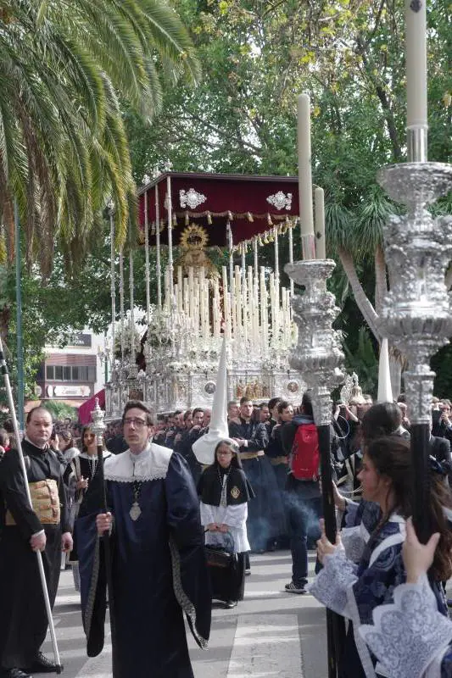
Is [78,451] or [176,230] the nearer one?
[78,451]

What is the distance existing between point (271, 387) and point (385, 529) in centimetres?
1509

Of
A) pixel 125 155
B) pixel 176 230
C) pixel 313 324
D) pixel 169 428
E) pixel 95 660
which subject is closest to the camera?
pixel 313 324

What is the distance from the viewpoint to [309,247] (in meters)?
4.62

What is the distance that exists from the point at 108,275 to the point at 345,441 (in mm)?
19529

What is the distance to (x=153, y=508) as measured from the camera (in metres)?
6.30

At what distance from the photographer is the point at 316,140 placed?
27.7 m

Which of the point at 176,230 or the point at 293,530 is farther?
the point at 176,230

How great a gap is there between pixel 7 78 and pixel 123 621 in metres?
6.73

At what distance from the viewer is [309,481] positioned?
11.2m

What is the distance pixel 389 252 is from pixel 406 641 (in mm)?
1176

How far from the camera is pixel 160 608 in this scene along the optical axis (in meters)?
6.20

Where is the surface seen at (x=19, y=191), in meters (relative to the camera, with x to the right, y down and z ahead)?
(-2.13, -1.51, 11.71)

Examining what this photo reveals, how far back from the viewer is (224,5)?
11000 millimetres

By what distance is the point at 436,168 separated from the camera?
311 centimetres

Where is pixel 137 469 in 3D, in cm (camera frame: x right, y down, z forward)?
(-50, 74, 640)

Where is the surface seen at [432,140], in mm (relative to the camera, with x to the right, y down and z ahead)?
(4718, -4553, 26062)

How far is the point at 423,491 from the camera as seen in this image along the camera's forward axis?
301cm

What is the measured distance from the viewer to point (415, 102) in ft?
9.96

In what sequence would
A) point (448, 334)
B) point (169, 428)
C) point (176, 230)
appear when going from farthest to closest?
1. point (176, 230)
2. point (169, 428)
3. point (448, 334)

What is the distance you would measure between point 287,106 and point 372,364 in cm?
1563

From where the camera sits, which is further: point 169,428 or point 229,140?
point 229,140

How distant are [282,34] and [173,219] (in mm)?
9096
